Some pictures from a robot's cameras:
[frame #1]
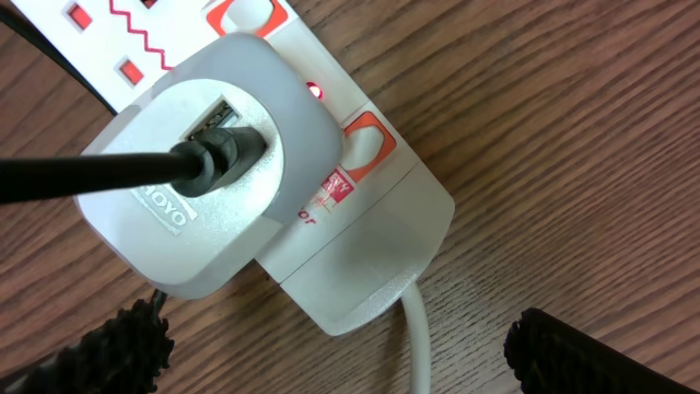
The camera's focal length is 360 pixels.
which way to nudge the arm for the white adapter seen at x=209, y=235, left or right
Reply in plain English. Left, no doubt.
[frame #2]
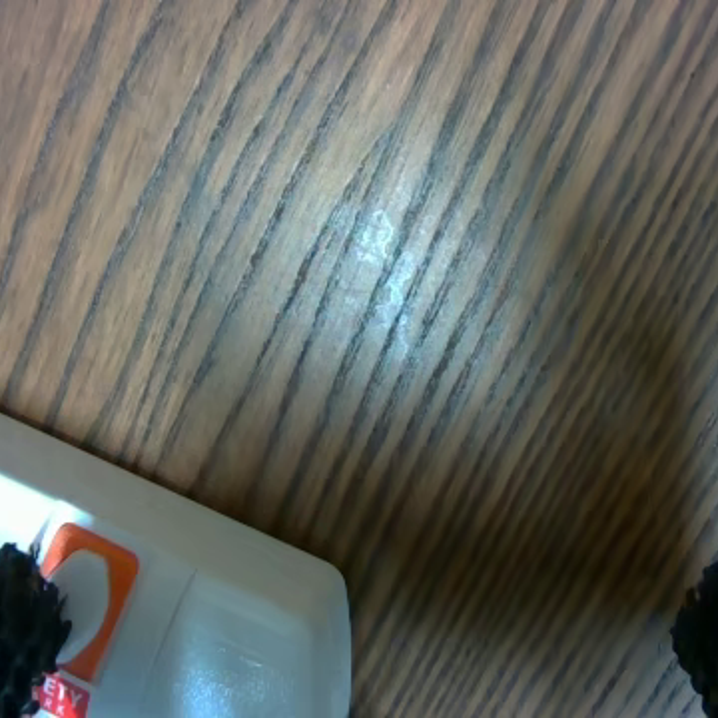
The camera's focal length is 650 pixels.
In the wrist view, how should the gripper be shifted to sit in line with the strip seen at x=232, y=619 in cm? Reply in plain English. 2.3 centimeters left and 0.7 centimeters down to line up with the strip seen at x=232, y=619.
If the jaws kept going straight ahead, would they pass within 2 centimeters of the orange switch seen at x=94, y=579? No
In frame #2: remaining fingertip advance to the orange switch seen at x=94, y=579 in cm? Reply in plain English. Something like 0.7 centimeters.
